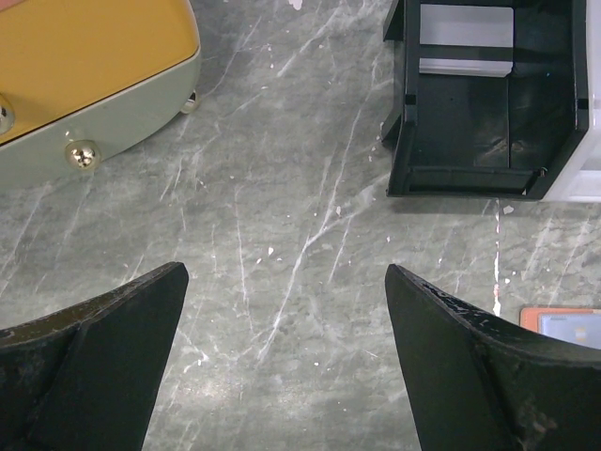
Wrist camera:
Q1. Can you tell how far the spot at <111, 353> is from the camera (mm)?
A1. ~90 mm.

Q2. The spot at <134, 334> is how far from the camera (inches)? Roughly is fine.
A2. ~4 in.

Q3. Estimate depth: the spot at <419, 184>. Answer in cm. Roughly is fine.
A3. ~28 cm.

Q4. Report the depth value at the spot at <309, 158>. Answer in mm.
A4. ~319 mm.

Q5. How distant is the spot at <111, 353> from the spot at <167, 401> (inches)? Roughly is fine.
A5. ~10 in.

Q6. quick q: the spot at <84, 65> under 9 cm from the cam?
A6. No.

